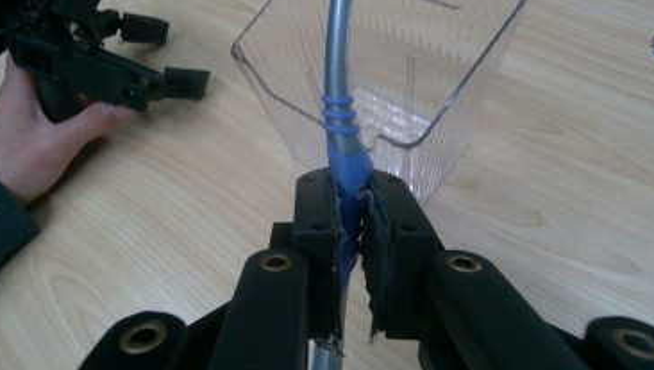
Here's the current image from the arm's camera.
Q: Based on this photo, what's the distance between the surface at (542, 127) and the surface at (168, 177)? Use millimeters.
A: 266
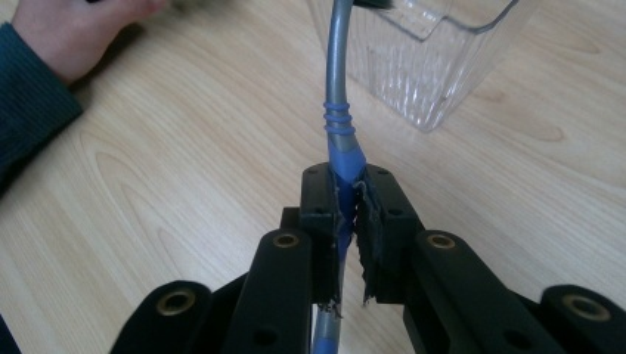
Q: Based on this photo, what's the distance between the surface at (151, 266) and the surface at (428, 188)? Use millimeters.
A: 194
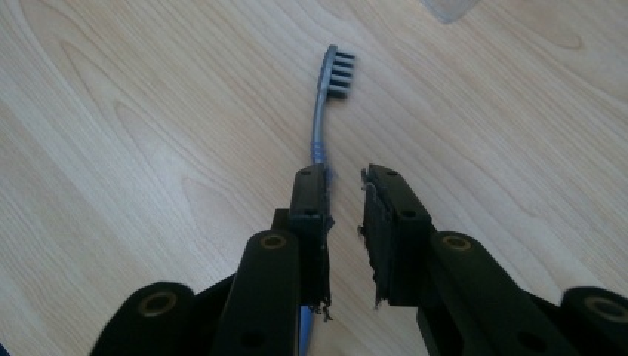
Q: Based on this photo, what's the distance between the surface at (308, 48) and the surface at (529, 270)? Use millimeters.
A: 174
